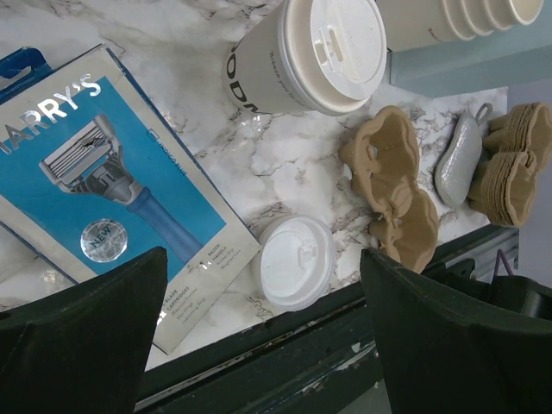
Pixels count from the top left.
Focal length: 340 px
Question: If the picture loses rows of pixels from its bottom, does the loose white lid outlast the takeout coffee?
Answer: no

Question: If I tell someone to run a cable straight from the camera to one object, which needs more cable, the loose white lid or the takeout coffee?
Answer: the loose white lid

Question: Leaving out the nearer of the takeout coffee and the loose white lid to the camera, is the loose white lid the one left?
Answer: yes

